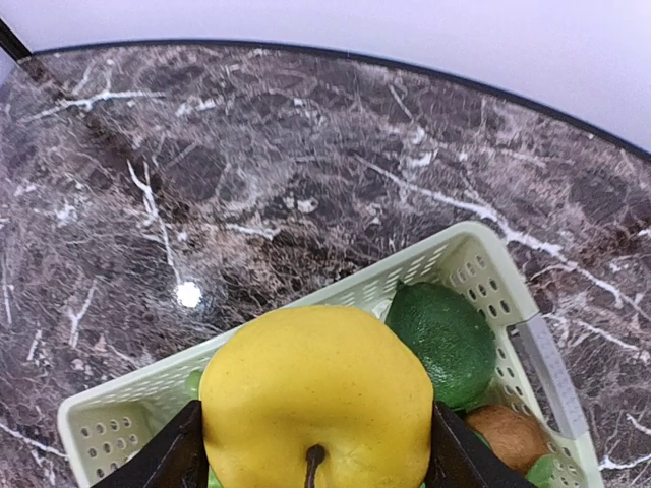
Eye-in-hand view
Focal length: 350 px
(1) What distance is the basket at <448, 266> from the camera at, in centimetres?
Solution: The z-distance from the camera to the basket at <448, 266> is 21.7 cm.
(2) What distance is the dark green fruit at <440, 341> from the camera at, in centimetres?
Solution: The z-distance from the camera to the dark green fruit at <440, 341> is 18.2 cm.
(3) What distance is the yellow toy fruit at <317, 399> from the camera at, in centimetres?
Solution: The z-distance from the camera to the yellow toy fruit at <317, 399> is 7.8 cm.
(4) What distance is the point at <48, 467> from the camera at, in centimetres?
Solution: The z-distance from the camera to the point at <48, 467> is 22.8 cm.
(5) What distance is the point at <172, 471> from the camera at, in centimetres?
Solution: The z-distance from the camera to the point at <172, 471> is 6.5 cm.
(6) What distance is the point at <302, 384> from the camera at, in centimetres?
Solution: The z-distance from the camera to the point at <302, 384> is 7.9 cm.
